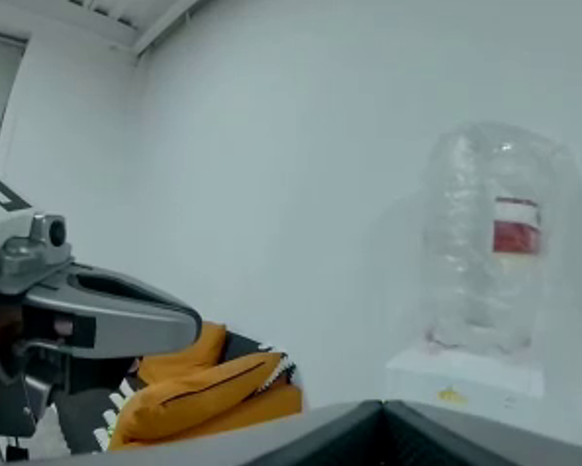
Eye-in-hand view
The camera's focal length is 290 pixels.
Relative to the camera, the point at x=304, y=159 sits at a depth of 43.4 in.
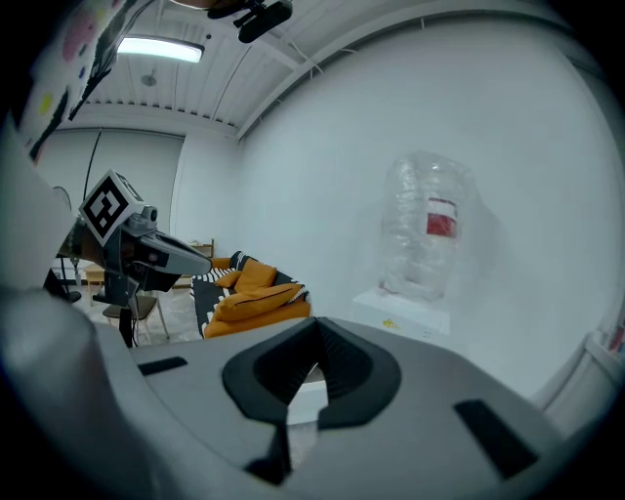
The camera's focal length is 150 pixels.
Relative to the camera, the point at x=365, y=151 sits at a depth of 28.5 in.
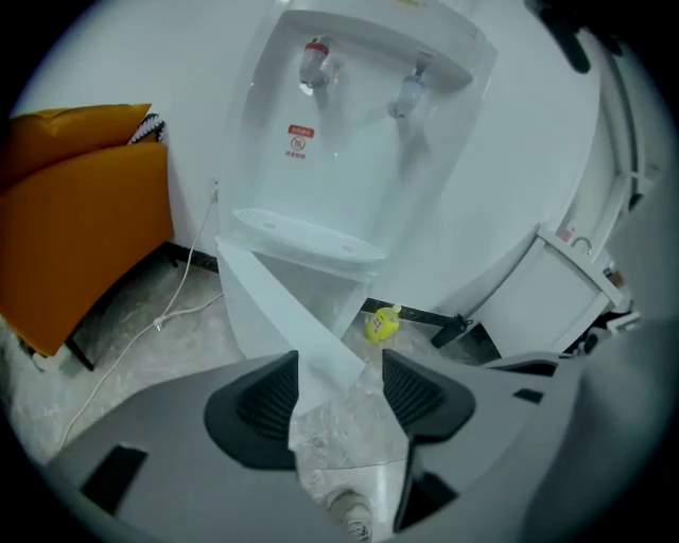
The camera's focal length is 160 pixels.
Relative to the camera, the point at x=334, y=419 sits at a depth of 14.4 in.
